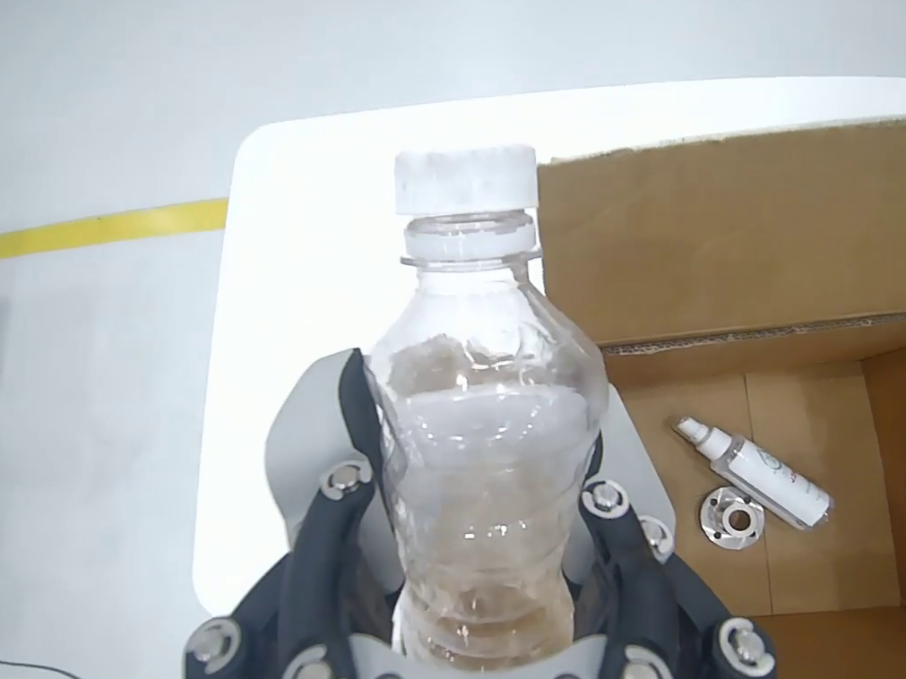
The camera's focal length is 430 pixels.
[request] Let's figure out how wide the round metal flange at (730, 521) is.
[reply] Around 5.7 cm.
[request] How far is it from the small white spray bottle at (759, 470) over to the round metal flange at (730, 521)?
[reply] Around 5.6 cm.
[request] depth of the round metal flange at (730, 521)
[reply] Around 37.9 cm.
